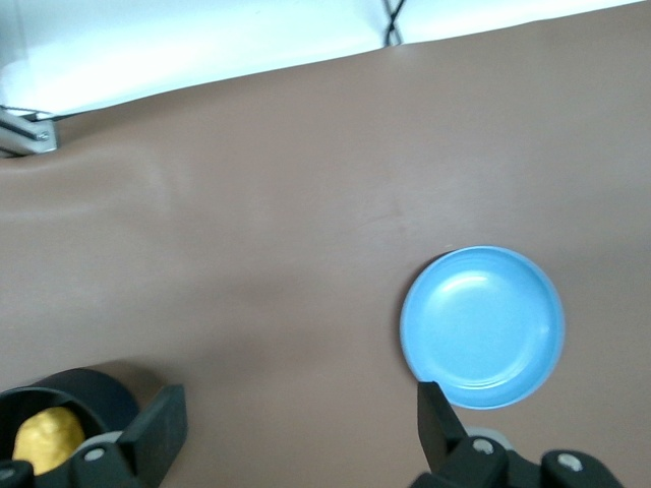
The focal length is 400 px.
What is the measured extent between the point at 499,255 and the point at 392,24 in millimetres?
325

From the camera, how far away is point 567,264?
0.502 metres

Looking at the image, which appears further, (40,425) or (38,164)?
(38,164)

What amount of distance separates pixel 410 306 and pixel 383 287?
4.1 cm

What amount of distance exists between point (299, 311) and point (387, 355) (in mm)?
122

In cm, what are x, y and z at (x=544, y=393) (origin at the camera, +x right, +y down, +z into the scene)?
(27.6, 18.9, 49.7)

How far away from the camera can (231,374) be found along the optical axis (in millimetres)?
487

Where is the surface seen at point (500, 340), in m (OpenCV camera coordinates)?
(0.216, 0.118, 0.489)

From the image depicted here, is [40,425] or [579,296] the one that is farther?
[579,296]

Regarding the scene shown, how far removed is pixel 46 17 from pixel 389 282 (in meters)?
0.545

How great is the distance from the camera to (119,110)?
19.30 inches

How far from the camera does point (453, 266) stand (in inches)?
19.20

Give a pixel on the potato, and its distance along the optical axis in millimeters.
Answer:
[45,438], 436 millimeters

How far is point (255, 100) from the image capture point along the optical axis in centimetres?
49.6

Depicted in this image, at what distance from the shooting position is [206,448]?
19.04 inches

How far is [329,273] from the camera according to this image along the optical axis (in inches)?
19.42

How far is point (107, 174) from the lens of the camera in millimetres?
488
